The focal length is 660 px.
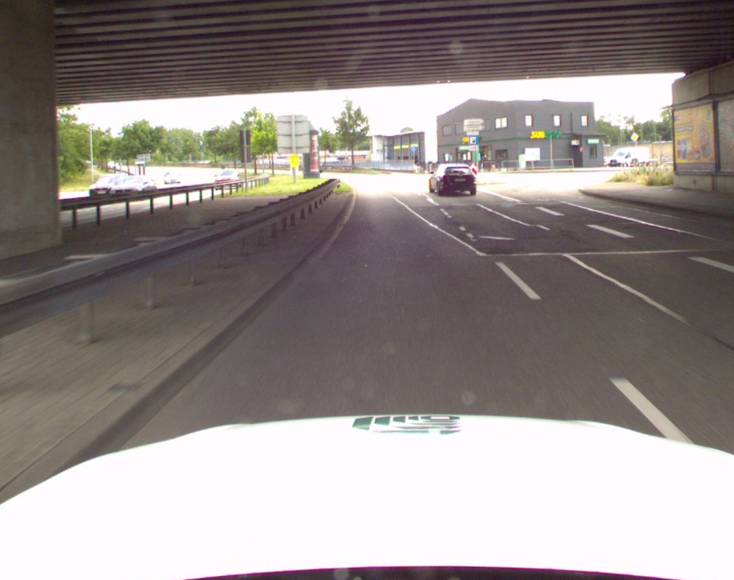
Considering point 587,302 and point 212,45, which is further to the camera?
point 212,45

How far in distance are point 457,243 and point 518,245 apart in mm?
1209

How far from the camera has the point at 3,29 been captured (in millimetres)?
10564

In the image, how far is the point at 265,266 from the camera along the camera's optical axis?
31.9 ft

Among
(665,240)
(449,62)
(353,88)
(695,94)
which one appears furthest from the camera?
(353,88)

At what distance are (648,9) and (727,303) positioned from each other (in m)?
11.0

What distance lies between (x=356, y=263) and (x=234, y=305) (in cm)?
405

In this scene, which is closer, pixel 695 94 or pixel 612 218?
pixel 612 218

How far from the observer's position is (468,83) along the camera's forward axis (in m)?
28.6

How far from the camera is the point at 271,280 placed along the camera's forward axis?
862cm

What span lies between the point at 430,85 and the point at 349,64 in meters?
7.42

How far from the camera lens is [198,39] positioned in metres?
17.5

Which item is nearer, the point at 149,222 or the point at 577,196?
the point at 149,222

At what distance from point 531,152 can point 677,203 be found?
4853 centimetres

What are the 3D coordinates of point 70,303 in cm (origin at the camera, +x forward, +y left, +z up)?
(463, 198, -7)

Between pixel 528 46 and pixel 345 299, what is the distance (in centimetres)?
1503

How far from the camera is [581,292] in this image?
8.03m

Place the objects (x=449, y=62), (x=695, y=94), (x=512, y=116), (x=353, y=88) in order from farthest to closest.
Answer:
1. (x=512, y=116)
2. (x=353, y=88)
3. (x=695, y=94)
4. (x=449, y=62)

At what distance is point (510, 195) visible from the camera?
2884 cm

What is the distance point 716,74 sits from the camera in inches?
906

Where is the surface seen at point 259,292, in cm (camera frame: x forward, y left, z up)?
(781, 123, 0)

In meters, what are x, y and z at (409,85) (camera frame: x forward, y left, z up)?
(28.65, -1.94, 9.10)

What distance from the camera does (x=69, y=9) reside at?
14.1 m
